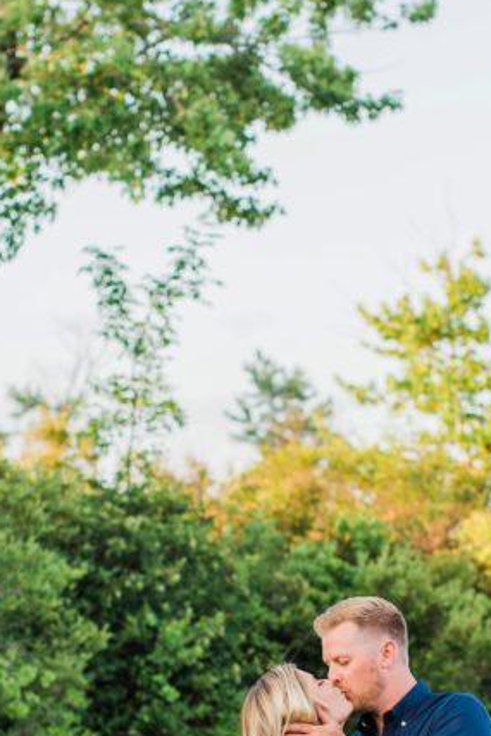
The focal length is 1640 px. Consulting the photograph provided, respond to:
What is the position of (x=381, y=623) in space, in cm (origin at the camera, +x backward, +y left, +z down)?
(-483, -40, 76)

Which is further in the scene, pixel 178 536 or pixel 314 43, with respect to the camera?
pixel 314 43

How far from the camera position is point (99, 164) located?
19.4m

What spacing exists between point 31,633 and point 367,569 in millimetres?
5498

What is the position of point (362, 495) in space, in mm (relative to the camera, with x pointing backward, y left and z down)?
(-26837, -1922, 2091)

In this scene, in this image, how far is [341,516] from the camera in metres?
18.6

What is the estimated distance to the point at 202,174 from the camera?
20114 millimetres

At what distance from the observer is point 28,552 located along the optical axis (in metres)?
12.7

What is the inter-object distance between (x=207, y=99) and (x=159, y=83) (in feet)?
2.59

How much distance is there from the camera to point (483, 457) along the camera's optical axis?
29.7 meters

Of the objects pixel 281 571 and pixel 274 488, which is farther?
pixel 274 488

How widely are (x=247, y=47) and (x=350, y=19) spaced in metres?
1.54

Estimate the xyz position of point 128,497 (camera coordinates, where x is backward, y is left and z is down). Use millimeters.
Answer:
(-15411, 1097, 1214)

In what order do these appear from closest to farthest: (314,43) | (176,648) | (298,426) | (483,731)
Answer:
(483,731)
(176,648)
(314,43)
(298,426)

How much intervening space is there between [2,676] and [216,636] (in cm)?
406

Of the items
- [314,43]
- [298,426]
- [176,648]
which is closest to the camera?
[176,648]

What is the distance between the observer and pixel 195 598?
15.4 m

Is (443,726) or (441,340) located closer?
(443,726)

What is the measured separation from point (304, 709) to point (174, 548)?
10.8m

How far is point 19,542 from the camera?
1304 cm

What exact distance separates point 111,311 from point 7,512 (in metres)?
3.64

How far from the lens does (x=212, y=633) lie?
587 inches

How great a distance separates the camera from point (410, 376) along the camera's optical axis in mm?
31761
